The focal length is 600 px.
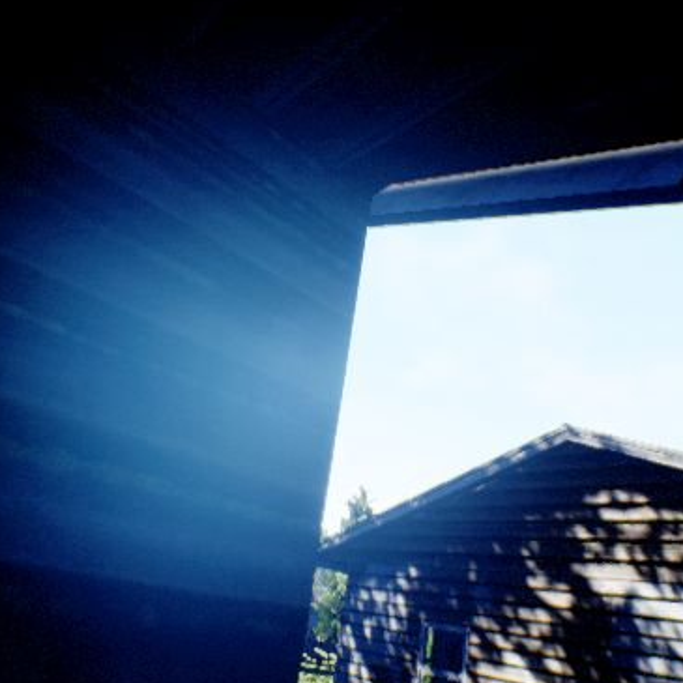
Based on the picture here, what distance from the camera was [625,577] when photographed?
8.47m

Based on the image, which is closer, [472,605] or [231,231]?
[231,231]

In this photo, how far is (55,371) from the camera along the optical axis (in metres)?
1.07

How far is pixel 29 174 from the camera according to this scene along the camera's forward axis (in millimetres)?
1115

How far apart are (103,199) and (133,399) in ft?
1.32

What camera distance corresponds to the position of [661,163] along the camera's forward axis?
1.62 meters

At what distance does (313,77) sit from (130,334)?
29.6 inches

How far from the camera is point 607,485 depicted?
9.20 metres

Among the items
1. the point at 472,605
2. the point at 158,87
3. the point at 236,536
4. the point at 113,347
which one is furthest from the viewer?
the point at 472,605

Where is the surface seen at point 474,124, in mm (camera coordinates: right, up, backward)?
(326, 532, -1509)

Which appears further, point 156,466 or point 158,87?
point 158,87

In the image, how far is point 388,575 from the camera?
11545 millimetres

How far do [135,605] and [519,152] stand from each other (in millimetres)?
1678

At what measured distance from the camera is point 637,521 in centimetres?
868

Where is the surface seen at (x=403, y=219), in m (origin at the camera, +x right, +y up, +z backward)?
(0.25, 0.49, -2.46)

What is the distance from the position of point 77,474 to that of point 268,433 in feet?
1.41

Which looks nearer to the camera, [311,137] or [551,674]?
[311,137]

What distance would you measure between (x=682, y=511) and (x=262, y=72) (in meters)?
8.99

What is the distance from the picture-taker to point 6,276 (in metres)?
1.05

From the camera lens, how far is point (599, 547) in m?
8.90

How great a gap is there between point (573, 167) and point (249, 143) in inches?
38.7

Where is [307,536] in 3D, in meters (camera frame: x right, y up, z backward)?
(-0.08, -0.45, -1.37)

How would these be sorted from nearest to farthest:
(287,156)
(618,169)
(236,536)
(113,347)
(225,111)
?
(113,347)
(236,536)
(225,111)
(287,156)
(618,169)
